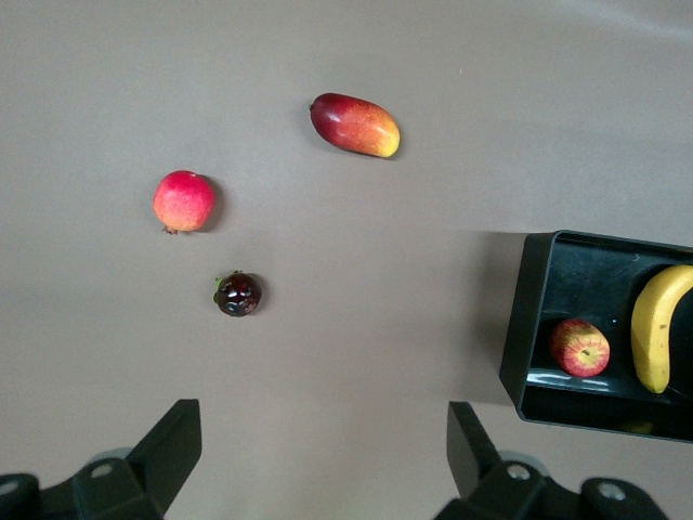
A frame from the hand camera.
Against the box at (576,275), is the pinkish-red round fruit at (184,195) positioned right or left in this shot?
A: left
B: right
A

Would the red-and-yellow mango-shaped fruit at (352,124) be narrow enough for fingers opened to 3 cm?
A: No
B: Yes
A

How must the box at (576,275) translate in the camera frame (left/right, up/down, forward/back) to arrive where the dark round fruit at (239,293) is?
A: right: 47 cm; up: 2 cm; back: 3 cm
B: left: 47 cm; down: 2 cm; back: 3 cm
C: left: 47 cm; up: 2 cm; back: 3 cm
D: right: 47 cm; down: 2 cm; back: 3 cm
B

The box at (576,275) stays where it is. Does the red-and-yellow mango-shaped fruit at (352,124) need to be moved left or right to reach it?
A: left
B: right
B

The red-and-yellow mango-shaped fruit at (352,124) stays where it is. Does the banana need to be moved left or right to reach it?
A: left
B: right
A

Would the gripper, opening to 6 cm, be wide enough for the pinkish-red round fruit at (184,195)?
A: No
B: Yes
A

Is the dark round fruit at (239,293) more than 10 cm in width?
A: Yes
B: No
B

